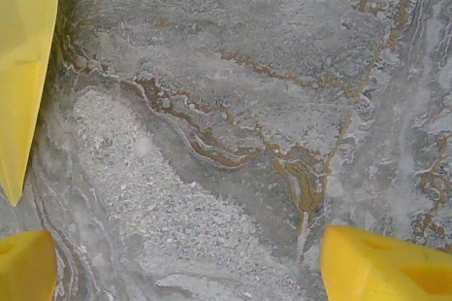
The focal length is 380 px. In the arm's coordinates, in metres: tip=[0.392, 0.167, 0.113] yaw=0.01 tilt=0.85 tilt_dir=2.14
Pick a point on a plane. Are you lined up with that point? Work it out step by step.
Plane: at (4, 35)
Going straight down, the gripper lands at: (295, 222)
Error right in the image ≈ -0.191 m
Error up in the image ≈ 0.129 m
Image right, in the arm's axes = (cos(yaw), sin(yaw)) = (cos(0.01), sin(0.01)) = (1.000, 0.010)
Image up, in the arm's axes = (-sin(yaw), cos(yaw)) = (-0.010, 1.000)
Move = error right * image right + error up * image up = -0.191 * (1.000, 0.010) + 0.129 * (-0.010, 1.000) = (-0.192, 0.127) m
New position = tip + move = (0.392, 0.167) + (-0.192, 0.127) = (0.200, 0.294) m
Length of the move = sqrt((-0.192)^2 + 0.127^2) = 0.230 m
Lined up (within 0.02 m)? 0.230 >= 0.02, so no
